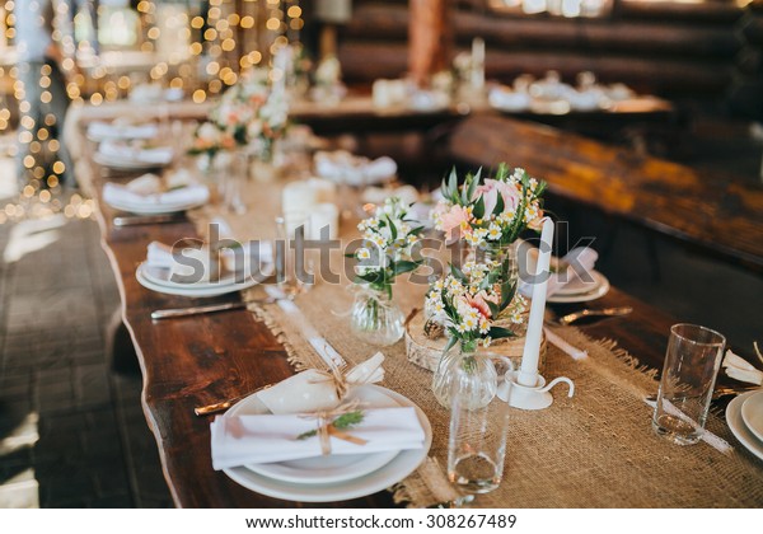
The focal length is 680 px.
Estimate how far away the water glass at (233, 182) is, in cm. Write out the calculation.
Endpoints: (236, 150), (233, 213)
Physical size ≈ 24.1 cm
Apparent size = √((236 - 233)² + (213 - 150)²) = 63 px
Distance from the camera = focal length · physical size / apparent size = 680 · 24.1 / 63 = 260.1 cm
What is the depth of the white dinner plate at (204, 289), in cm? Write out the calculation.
Endpoints: (135, 271), (273, 275)
Physical size ≈ 35.8 cm
Apparent size = √((273 - 135)² + (275 - 271)²) = 138 px
Distance from the camera = focal length · physical size / apparent size = 680 · 35.8 / 138 = 176.4 cm
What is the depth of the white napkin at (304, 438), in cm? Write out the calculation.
Endpoints: (210, 443), (419, 421)
Physical size ≈ 34.1 cm
Apparent size = √((419 - 210)² + (443 - 421)²) = 210 px
Distance from the camera = focal length · physical size / apparent size = 680 · 34.1 / 210 = 110.4 cm
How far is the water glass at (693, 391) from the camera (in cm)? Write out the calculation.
Endpoints: (701, 325), (676, 444)
Physical size ≈ 22.3 cm
Apparent size = √((701 - 676)² + (444 - 325)²) = 122 px
Distance from the camera = focal length · physical size / apparent size = 680 · 22.3 / 122 = 124.3 cm
